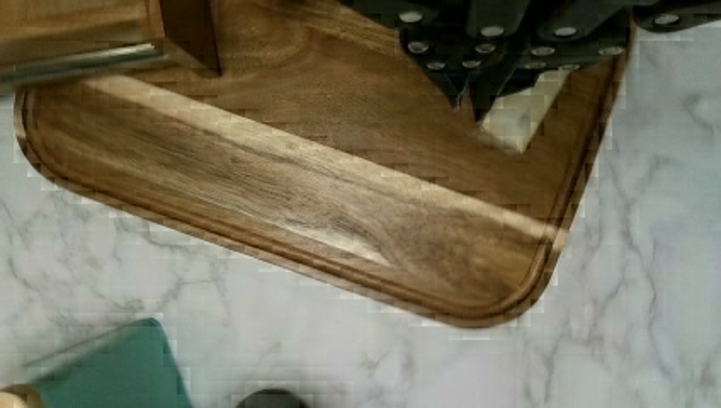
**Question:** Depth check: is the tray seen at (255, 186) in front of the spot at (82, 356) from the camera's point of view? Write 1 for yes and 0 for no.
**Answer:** 0

